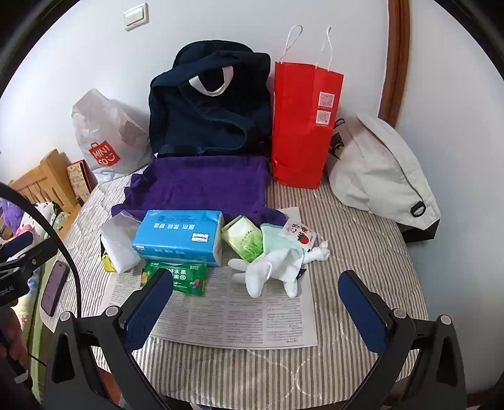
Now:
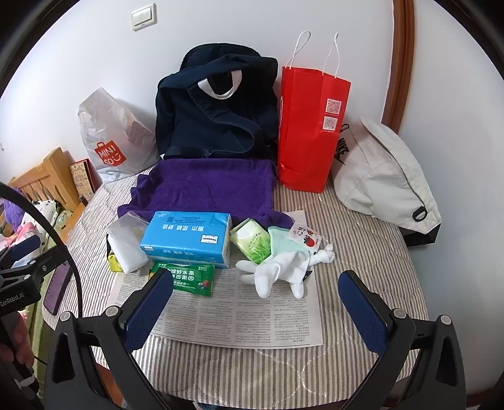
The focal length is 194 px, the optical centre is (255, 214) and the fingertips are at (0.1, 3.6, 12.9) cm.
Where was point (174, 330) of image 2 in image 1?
[166, 330]
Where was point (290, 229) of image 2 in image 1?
[283, 226]
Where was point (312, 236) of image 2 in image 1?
[306, 233]
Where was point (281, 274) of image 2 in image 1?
[273, 272]
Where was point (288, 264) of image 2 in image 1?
[281, 262]
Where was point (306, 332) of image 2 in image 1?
[300, 332]
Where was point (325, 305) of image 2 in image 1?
[320, 304]
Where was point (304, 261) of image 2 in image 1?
[298, 259]
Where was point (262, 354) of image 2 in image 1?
[255, 355]
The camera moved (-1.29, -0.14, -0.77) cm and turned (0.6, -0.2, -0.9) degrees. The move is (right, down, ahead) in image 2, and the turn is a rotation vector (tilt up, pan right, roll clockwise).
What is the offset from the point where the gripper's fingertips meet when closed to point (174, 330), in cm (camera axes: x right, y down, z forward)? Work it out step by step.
Match in image 1: (166, 330)
Lens distortion: too large to triangulate
Depth ≈ 24.5 cm
Right of the camera ≈ -12.8 cm
Down from the camera ≈ 18.2 cm
Offset = (right, down, depth) − fingertips = (-12.8, 18.2, 24.5) − (0.1, 3.6, 12.9) = (-12.9, 14.6, 11.6) cm
Is that point where the fingertips would close? no
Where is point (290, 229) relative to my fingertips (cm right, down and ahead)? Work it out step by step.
Match in image 1: (283, 226)
Lens distortion: small
Without the rotation = (283, 226) rotated by (-0.6, 0.2, 0.9) degrees = (284, 228)
Shift in x = 284 − 290 = -6 px, too small to triangulate
Depth ≈ 35.6 cm
Right of the camera = (x − centre x) × depth ÷ focal length = (290 − 255) × 35.6 ÷ 194 = 6.4 cm
Down from the camera = (y − centre y) × depth ÷ focal length = (229 − 214) × 35.6 ÷ 194 = 2.8 cm
Offset = (right, down, depth) − fingertips = (6.4, 2.8, 35.6) − (0.1, 3.6, 12.9) = (6.3, -0.8, 22.7) cm
Is that point where the fingertips would close? no
